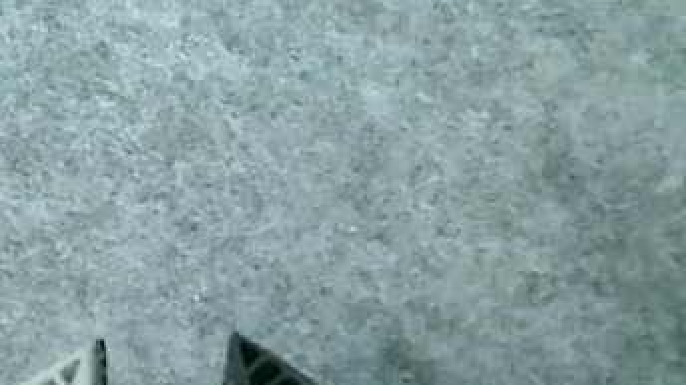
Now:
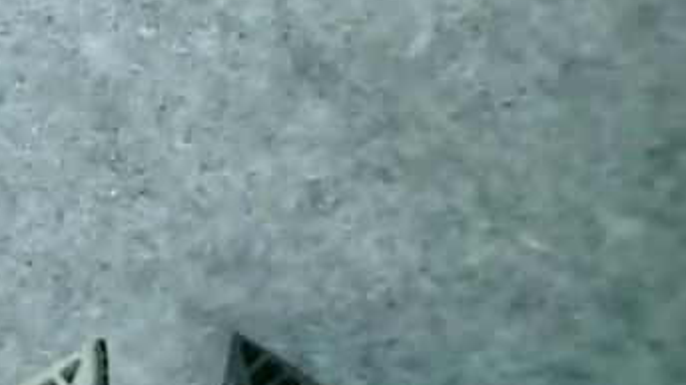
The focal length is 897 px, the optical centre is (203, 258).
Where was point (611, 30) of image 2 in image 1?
out of view
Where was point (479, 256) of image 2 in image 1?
[665, 380]
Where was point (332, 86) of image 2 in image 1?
[574, 192]
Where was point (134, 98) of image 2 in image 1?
[394, 148]
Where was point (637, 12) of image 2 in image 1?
out of view
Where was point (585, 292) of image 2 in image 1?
out of view
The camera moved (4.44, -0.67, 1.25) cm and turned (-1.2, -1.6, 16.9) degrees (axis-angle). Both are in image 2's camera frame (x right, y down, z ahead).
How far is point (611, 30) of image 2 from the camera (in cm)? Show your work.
In image 1: out of view, so can't triangulate
Depth by eye: about 14.7 cm
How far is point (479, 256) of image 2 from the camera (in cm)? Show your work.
In image 1: (665, 380)
Lens distortion: small
With the camera's turn undone = (665, 380) rotated by (1.2, 1.6, -16.9) degrees = (709, 218)
Disparity in x = 709 - 479 = 230 px
Pixels from centre = 709 - 203 = 506 px
Depth = (focal length * move right - pixels from centre * move ahead) / disparity = (897 * 4.44 - 506 * 1.25) / 230 = (3982.68 - 632.5) / 230 = 3350.18 / 230 = 14.6 cm
